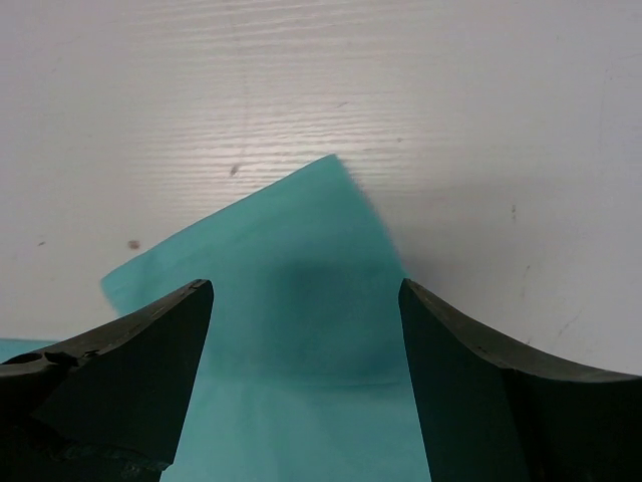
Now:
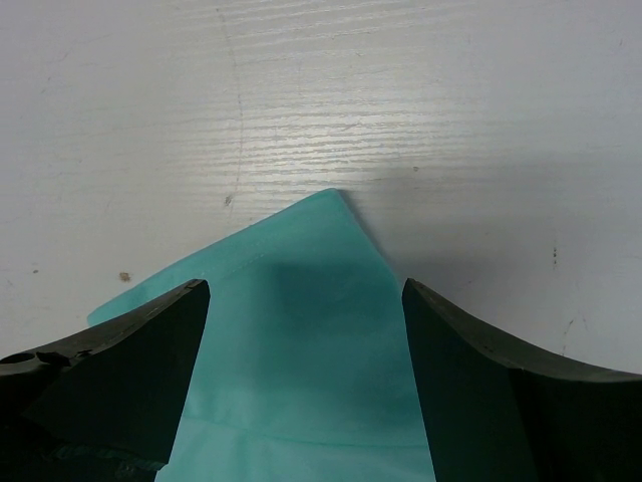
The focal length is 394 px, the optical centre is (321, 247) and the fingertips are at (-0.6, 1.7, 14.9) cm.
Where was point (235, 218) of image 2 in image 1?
[240, 186]
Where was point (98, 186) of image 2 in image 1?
[106, 160]
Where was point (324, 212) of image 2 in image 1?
[323, 178]
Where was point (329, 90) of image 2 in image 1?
[324, 73]
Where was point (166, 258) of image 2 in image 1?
[174, 225]
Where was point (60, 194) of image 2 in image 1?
[67, 168]
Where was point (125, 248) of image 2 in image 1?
[134, 217]
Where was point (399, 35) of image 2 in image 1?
[385, 28]
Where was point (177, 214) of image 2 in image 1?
[185, 184]
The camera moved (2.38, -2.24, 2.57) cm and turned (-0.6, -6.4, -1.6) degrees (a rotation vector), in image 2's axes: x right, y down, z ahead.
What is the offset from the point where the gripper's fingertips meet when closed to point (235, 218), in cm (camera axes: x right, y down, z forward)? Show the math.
Same point in image 1: (240, 186)
Lens distortion: small
Without the rotation = (240, 186) rotated by (0.6, 6.4, 1.6) degrees = (287, 181)
Disparity in x = 287 − 235 = 52 px
Pixels from centre = 287 − 321 = -34 px
Depth = (focal length × move right − pixels from centre × move ahead) / disparity = (394 × 2.38 − (-34) × 2.57) / 52 = (937.72 − (-87.38)) / 52 = 1025.1 / 52 = 19.7 cm
Right of the camera = (x − centre x) × depth / focal length = (235 − 321) × 19.7 / 394 = -4.3 cm
Down from the camera = (y − centre y) × depth / focal length = (218 − 247) × 19.7 / 394 = -1.4 cm
From the fingertips = (right, down, depth) − fingertips = (-4.3, -1.4, 19.7) − (-0.6, 1.7, 14.9) = (-3.7, -3.1, 4.8) cm
Between the fingers? no
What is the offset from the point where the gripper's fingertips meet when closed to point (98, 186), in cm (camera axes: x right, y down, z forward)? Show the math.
Same point in image 1: (106, 160)
Lens distortion: small
Without the rotation = (106, 160) rotated by (0.6, 6.4, 1.6) degrees = (162, 155)
Disparity in x = 162 − 98 = 64 px
Pixels from centre = 162 − 321 = -159 px
Depth = (focal length × move right − pixels from centre × move ahead) / disparity = (394 × 2.38 − (-159) × 2.57) / 64 = (937.72 − (-408.63)) / 64 = 1346.35 / 64 = 21.0 cm
Right of the camera ≈ -12.0 cm
Down from the camera ≈ -3.3 cm
From the fingertips = (right, down, depth) − fingertips = (-12.0, -3.3, 21.0) − (-0.6, 1.7, 14.9) = (-11.4, -5.0, 6.1) cm
Between the fingers? no
